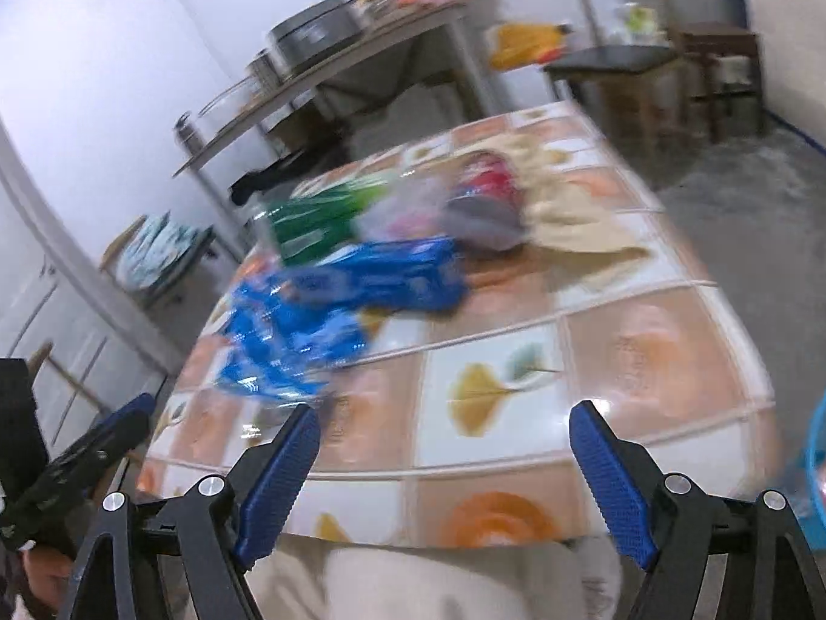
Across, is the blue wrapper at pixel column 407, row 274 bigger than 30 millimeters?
Yes
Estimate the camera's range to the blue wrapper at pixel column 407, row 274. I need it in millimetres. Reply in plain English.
The estimated depth of the blue wrapper at pixel column 407, row 274 from the camera is 286 millimeters.
